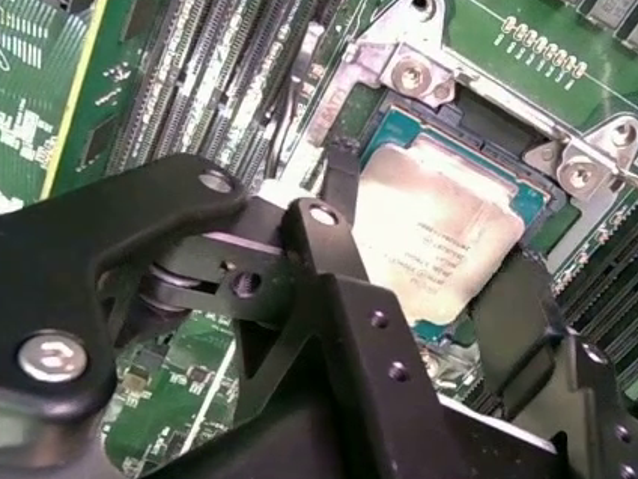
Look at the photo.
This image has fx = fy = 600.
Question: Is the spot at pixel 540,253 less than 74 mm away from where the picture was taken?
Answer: No.

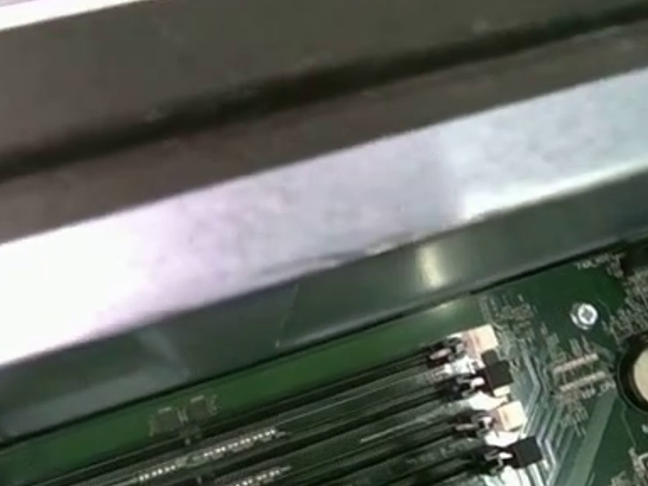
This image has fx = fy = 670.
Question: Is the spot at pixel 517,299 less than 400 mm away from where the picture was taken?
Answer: Yes.

